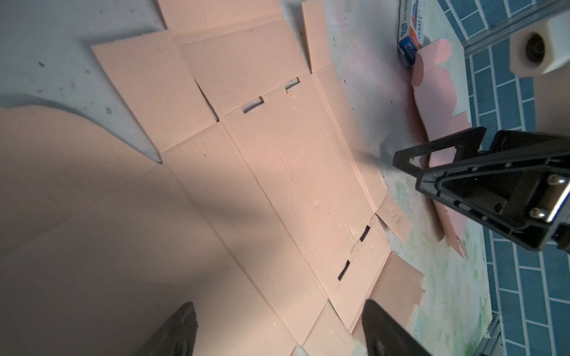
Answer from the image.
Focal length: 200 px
Operator: From this vantage point, how far off is the point at (297, 141)?
Robot: Approximately 15.9 cm.
Operator: From this vantage point, how far off is the flat peach die-cut blank at (278, 184)?
Robot: Approximately 14.4 cm.
Operator: From this vantage point, how far off is the point at (317, 57)?
Robot: Approximately 18.2 cm.
